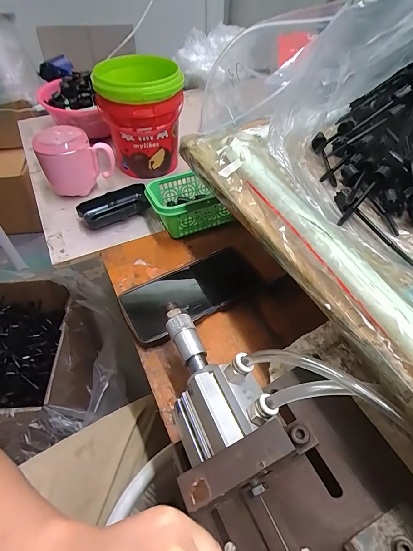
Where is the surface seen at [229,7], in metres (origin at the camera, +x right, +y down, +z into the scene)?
(0.099, -1.139, 1.345)

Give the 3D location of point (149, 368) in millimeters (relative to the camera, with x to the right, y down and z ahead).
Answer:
(-60, 96, 329)

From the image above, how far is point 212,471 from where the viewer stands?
0.185 m

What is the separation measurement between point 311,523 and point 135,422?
313mm

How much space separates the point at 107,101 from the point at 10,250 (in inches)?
36.38

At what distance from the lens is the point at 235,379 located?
224mm

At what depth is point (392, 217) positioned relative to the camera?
0.268 metres

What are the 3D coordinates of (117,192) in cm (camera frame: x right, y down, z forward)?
(-13.8, -12.9, 49.2)

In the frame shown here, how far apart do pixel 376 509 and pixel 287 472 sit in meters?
0.059

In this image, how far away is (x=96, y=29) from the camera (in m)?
1.272

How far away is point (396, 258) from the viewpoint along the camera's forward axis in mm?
240

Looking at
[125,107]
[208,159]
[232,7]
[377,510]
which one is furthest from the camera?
[232,7]

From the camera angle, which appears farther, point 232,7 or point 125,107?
point 232,7

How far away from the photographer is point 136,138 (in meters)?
0.494

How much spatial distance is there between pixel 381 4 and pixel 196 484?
0.309 meters

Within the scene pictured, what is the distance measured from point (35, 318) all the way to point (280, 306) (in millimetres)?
666

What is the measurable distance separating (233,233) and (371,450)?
0.309 metres

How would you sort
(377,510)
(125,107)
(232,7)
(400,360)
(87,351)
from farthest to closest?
(232,7), (87,351), (125,107), (377,510), (400,360)

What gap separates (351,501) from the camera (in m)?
0.214

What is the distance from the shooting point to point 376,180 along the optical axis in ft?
0.903

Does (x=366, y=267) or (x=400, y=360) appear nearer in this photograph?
(x=400, y=360)

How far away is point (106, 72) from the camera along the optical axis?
51.7 centimetres

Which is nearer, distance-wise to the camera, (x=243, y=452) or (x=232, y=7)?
(x=243, y=452)
